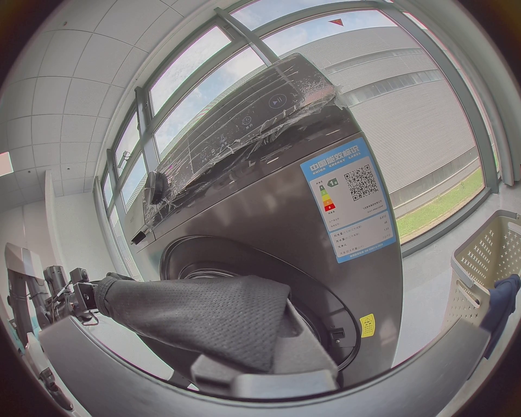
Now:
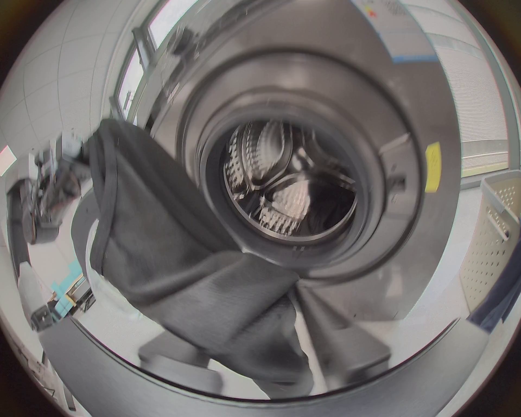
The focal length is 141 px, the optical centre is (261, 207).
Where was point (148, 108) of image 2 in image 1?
[132, 224]
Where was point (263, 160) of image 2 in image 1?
hidden
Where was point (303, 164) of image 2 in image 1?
hidden
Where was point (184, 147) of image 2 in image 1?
[166, 271]
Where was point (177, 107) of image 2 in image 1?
[157, 243]
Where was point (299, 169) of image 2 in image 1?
hidden
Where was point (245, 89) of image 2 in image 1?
[211, 259]
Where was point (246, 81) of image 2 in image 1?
[211, 253]
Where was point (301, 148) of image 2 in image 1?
hidden
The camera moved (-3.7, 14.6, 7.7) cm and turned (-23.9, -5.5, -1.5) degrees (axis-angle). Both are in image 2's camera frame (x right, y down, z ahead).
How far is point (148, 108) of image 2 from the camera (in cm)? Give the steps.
Match in image 1: (132, 224)
Lens distortion: too large to triangulate
Estimated depth ≈ 23.4 cm
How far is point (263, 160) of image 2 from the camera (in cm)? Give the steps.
Match in image 1: hidden, so can't triangulate
Estimated depth ≈ 53.1 cm
